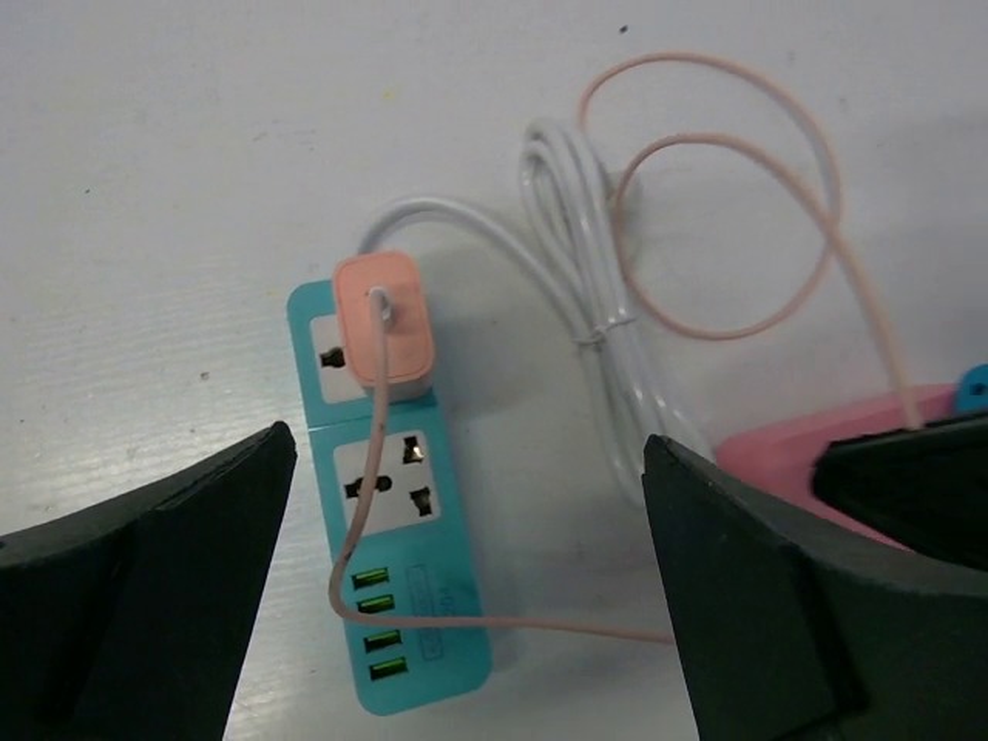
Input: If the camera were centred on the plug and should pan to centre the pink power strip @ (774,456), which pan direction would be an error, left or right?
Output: left
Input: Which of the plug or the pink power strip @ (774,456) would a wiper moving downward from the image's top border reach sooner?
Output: the plug
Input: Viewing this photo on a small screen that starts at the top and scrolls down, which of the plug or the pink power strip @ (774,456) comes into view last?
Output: the pink power strip
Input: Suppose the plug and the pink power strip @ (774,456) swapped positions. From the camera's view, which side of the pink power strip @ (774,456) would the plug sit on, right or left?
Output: right
